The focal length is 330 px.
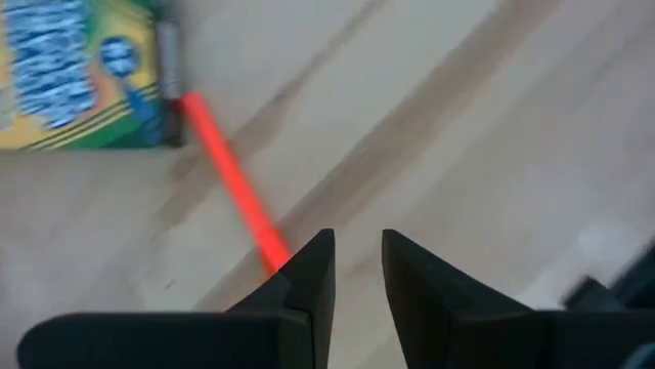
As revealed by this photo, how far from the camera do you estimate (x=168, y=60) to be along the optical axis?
139mm

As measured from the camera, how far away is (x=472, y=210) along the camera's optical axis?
0.190m

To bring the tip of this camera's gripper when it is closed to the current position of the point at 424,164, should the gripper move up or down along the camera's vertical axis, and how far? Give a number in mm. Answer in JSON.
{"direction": "up", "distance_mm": 32}

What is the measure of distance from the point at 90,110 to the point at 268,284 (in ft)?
0.373

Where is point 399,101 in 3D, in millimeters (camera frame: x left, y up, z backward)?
(-36, 45, -173)

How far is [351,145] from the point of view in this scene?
0.568 feet

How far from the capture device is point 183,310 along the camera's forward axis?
0.576ft

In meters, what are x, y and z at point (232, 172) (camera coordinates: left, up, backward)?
(0.049, 0.007, -0.165)

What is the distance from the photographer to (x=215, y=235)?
171mm

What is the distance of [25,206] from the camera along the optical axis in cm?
15.6

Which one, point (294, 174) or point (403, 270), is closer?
point (403, 270)

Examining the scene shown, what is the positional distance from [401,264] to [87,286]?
6.56 inches

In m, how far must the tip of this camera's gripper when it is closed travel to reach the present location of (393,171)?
0.078

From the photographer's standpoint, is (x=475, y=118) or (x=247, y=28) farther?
(x=475, y=118)

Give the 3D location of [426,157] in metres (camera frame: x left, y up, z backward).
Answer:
(-0.052, 0.016, -0.180)

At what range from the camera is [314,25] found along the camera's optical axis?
161 mm

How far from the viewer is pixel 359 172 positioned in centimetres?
17.6

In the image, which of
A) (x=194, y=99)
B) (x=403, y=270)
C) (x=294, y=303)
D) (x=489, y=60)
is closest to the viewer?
(x=294, y=303)

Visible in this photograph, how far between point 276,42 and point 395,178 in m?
0.092

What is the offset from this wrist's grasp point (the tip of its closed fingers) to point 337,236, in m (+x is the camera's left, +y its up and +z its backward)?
(0.006, -0.007, -0.071)

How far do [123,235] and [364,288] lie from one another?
0.130 meters

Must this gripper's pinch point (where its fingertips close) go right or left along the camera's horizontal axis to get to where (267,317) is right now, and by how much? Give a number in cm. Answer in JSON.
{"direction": "left", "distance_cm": 1.7}

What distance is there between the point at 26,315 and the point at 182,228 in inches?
3.49

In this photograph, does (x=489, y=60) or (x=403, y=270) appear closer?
(x=403, y=270)

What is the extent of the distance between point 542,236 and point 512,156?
55 millimetres

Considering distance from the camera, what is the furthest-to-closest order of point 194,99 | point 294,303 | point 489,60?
point 489,60, point 194,99, point 294,303

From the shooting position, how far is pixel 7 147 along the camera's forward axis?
12.8 centimetres
